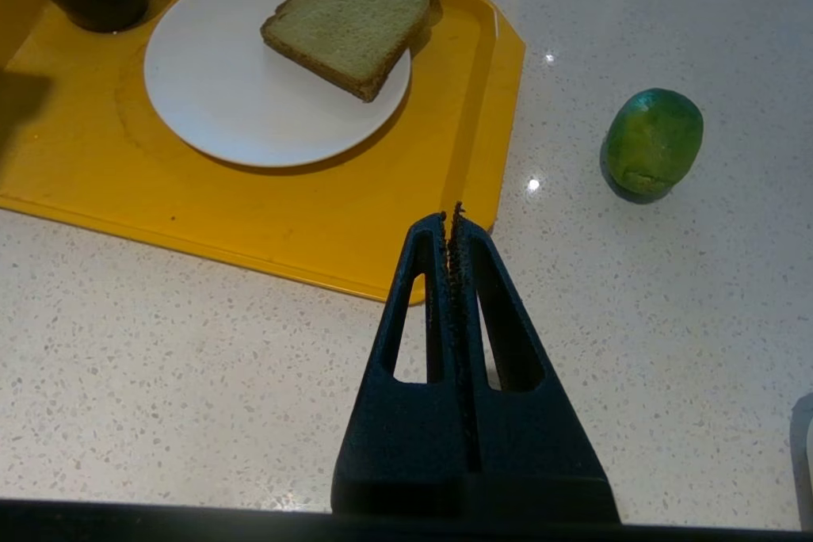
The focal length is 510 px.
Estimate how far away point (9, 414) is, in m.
0.302
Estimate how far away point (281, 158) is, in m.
0.357
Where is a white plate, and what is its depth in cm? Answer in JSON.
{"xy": [248, 107], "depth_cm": 37.5}
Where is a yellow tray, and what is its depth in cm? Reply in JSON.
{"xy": [33, 135], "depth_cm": 38.1}
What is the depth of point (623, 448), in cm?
31.5
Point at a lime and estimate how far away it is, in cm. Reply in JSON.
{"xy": [657, 131], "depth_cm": 34.1}
